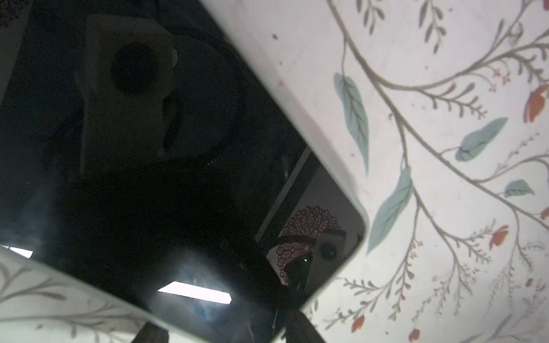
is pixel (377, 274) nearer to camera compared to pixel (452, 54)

no

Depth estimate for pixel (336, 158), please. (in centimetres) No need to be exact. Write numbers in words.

ten centimetres

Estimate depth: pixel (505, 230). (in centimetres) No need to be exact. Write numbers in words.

eighteen centimetres

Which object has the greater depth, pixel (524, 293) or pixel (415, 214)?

pixel (524, 293)

